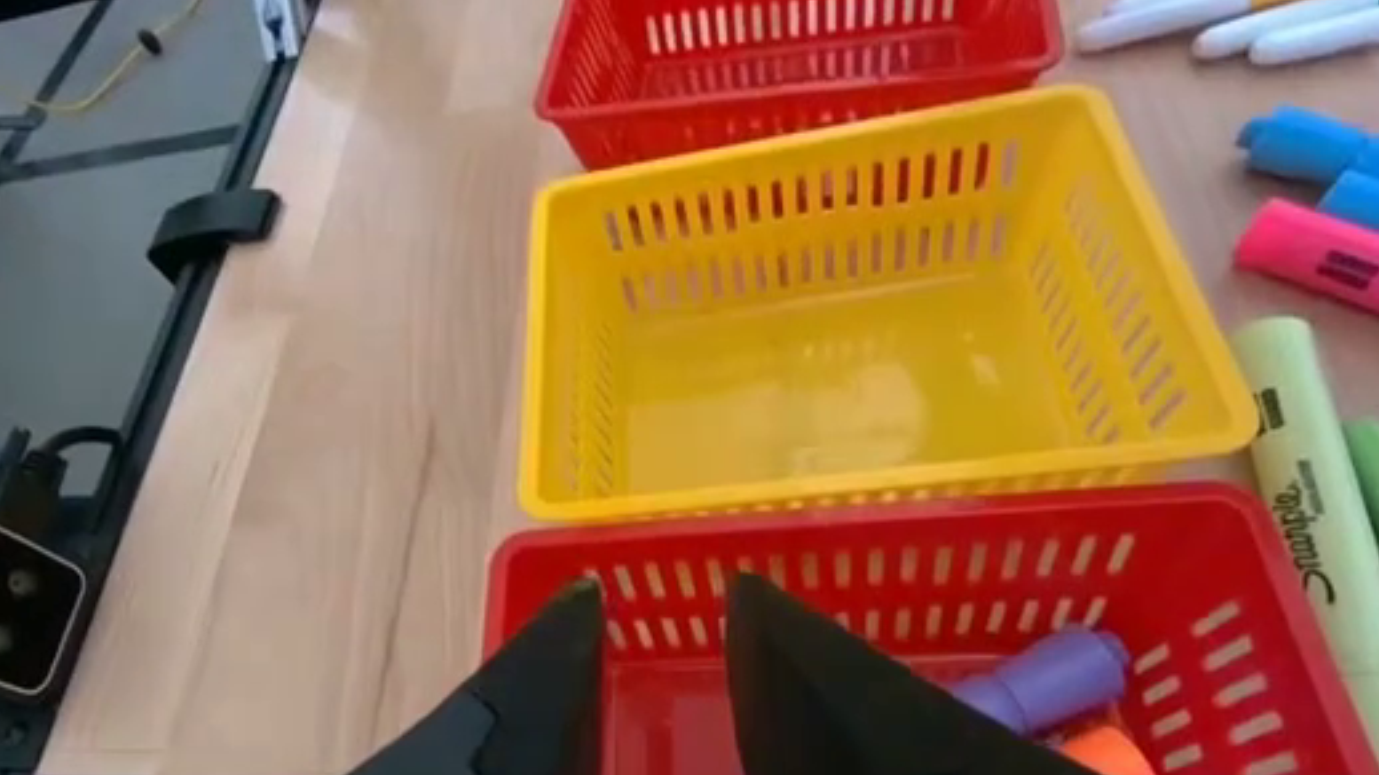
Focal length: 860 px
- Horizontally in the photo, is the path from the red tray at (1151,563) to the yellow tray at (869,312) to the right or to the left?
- Left
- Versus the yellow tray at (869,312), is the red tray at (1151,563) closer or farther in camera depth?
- Closer
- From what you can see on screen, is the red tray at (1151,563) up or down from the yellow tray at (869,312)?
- Down
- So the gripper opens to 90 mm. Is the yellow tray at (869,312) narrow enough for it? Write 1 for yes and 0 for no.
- 0
